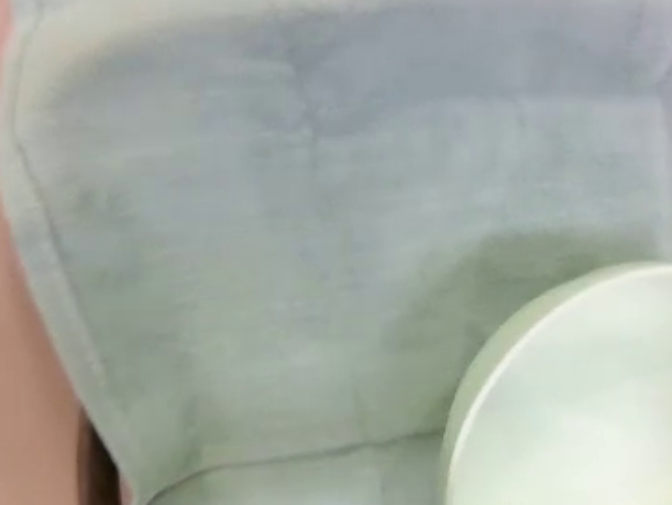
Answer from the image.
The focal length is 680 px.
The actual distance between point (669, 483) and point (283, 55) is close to 17 centimeters.
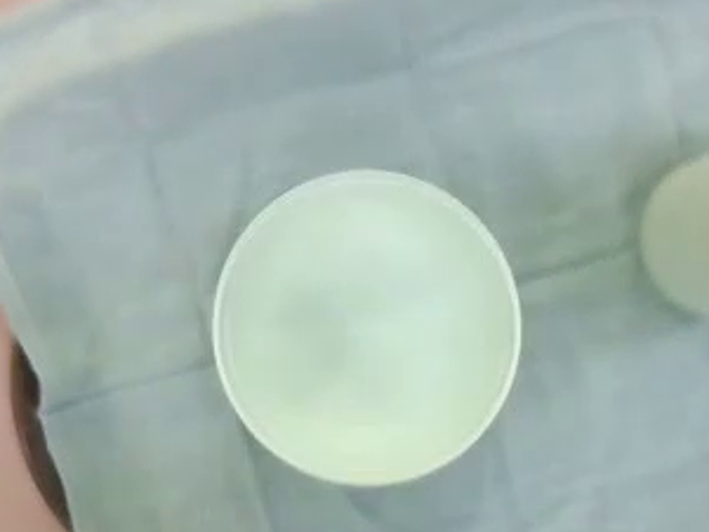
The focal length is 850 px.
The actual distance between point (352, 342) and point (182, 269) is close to 8 centimeters.
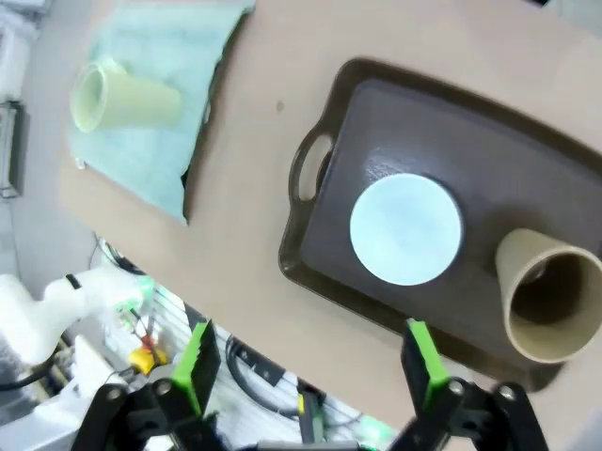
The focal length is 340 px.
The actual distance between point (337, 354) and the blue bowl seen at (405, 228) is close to 22 centimeters.
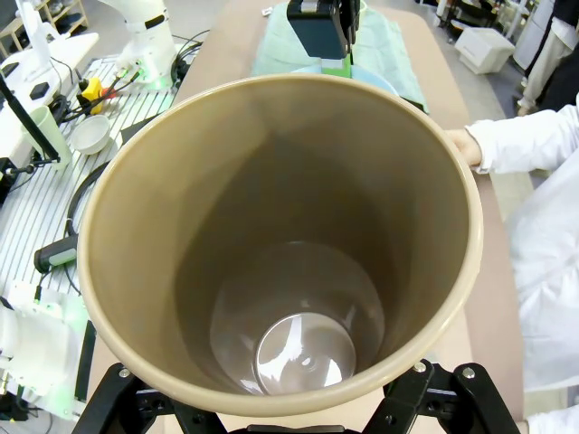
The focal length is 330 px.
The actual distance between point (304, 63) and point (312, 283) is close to 59 centimeters.
